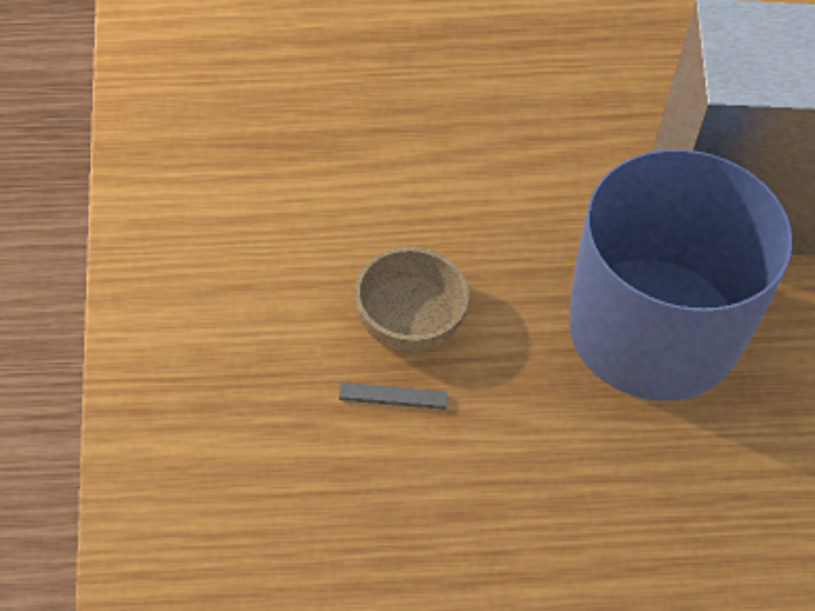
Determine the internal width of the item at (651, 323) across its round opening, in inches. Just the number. 4.6
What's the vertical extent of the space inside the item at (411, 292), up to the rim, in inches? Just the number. 0.8
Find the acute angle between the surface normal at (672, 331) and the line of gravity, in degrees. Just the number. 89
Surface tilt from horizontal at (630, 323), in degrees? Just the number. 89
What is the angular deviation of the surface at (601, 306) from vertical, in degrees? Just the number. 2
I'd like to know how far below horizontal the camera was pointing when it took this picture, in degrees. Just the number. 55
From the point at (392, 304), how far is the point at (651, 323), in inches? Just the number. 7.1
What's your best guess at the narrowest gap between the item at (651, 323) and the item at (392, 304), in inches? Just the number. 2.5
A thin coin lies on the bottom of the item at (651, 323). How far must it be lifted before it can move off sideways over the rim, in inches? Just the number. 4.1
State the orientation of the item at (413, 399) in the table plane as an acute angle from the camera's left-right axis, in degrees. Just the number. 3
